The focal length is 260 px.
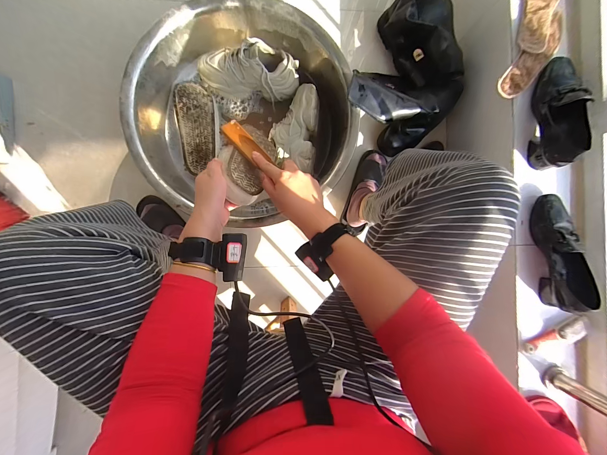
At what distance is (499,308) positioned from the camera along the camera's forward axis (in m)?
0.661

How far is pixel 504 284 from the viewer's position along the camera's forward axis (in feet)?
2.149

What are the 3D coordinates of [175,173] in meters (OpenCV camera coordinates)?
(-0.349, -0.147, 0.724)

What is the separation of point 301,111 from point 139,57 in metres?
0.405

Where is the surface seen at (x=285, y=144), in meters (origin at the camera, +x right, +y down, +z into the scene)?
(-0.049, -0.228, 0.727)

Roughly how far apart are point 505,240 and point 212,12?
0.797 m

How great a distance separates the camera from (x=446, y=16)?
752 millimetres

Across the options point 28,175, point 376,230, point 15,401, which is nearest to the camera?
point 376,230

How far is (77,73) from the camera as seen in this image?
30.64 inches

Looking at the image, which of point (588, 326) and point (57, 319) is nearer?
point (57, 319)

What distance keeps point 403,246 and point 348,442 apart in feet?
0.770

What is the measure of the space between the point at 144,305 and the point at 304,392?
0.783ft

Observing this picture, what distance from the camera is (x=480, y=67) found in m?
0.752

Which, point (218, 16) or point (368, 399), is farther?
point (218, 16)

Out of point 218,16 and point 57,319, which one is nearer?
point 57,319

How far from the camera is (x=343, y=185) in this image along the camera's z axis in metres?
0.838

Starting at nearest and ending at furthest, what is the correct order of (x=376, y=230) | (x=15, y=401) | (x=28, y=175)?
(x=376, y=230) < (x=15, y=401) < (x=28, y=175)

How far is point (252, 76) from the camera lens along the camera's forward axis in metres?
0.695

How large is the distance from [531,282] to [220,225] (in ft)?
2.413

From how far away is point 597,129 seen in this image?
0.598 meters

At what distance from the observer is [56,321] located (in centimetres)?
28.5

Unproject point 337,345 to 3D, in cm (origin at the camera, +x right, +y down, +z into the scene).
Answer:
(5.1, 18.0, 40.3)

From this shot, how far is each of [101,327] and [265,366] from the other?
219 millimetres
